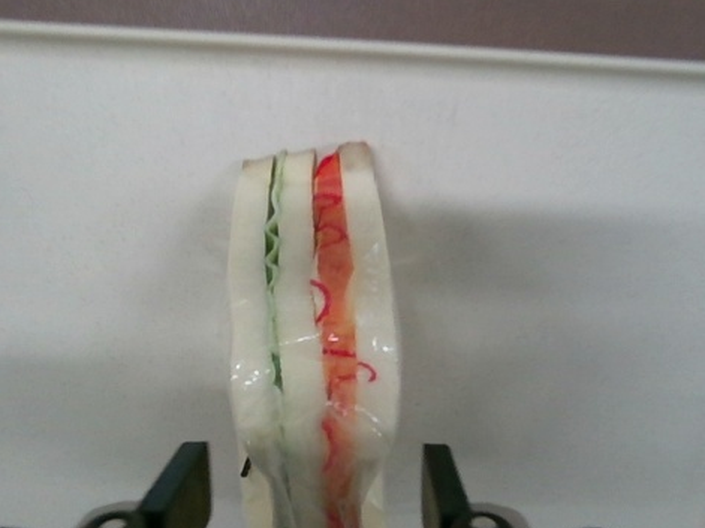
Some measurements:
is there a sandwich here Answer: Yes
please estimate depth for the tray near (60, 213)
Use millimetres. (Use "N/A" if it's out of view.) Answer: 218
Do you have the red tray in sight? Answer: No
